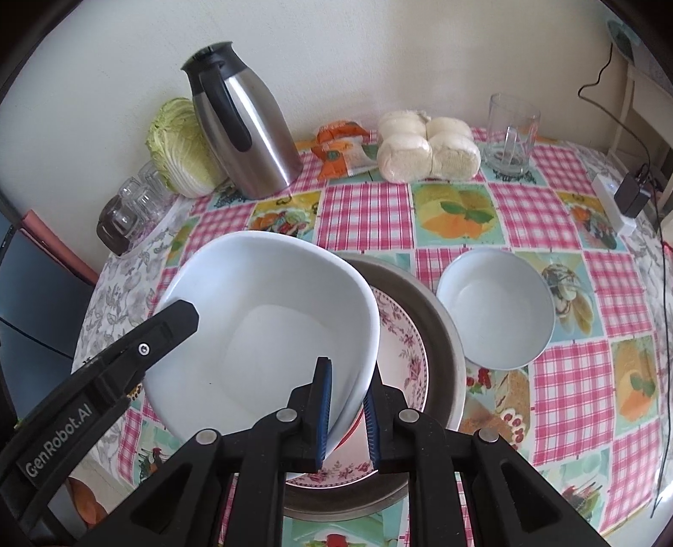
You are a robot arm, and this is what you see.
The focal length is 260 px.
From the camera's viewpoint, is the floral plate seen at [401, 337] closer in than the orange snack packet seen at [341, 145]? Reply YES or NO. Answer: YES
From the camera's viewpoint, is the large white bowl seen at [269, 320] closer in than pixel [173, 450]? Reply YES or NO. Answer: YES
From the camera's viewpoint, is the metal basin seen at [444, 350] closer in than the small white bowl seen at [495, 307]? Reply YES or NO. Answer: YES
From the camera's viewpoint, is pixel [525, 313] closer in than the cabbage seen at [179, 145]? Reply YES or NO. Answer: YES
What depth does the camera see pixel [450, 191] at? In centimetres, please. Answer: 33.1 centimetres
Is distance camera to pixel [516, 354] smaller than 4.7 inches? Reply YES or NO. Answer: NO
